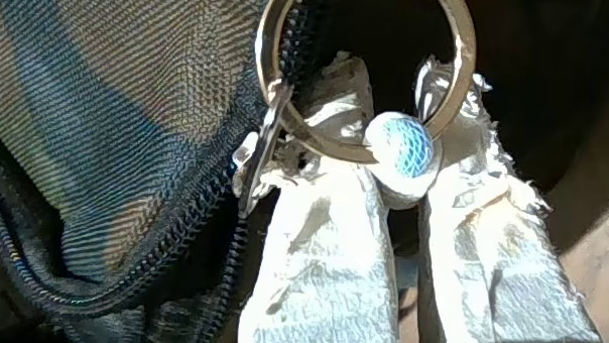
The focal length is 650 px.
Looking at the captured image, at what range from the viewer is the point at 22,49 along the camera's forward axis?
0.149 meters

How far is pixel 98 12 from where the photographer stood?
131 millimetres

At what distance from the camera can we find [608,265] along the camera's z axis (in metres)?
0.236

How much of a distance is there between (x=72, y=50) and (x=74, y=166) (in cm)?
2.7

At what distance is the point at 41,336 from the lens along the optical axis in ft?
1.278

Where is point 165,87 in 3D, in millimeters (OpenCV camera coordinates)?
(-27, -16, 126)

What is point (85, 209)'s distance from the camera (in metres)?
0.151

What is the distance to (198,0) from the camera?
116mm

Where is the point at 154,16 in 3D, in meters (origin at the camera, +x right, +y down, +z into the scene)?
(-0.028, -0.030, 0.123)

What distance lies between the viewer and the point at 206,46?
117mm

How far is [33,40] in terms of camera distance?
0.146m

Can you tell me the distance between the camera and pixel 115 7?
0.128m

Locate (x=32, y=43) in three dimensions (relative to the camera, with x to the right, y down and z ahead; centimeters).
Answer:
(-6.1, -2.9, 14.6)
